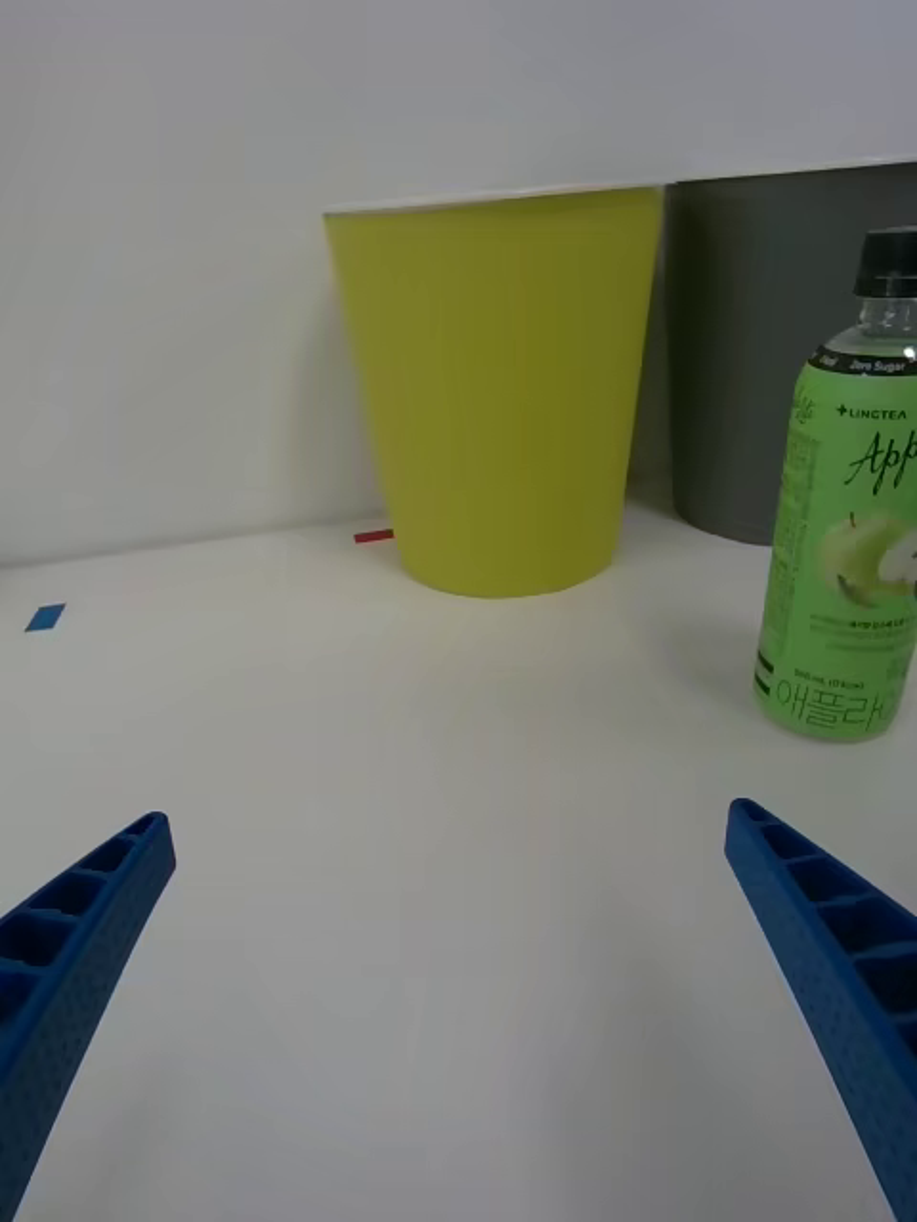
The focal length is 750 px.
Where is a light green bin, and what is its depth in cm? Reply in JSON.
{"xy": [499, 384], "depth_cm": 40.6}
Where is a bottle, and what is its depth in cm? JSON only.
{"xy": [847, 499], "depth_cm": 28.4}
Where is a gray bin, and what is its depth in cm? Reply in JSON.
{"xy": [784, 352], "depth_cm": 44.7}
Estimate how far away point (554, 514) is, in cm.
45.6
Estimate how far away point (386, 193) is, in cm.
51.4
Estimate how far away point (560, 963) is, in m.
0.244
